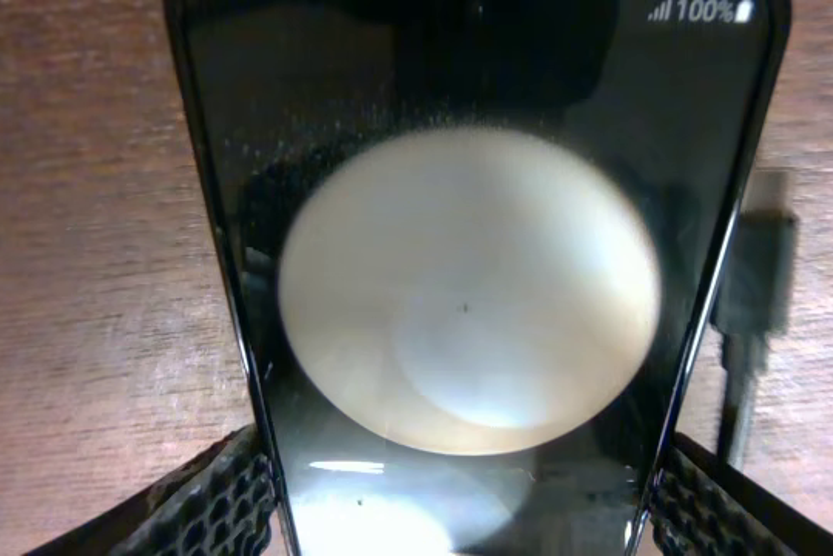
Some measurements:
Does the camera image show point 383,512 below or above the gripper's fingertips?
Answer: In the camera image, point 383,512 is below the gripper's fingertips.
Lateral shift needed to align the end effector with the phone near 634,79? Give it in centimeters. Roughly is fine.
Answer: Around 2 centimeters right.
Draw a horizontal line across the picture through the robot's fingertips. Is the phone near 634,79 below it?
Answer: No.
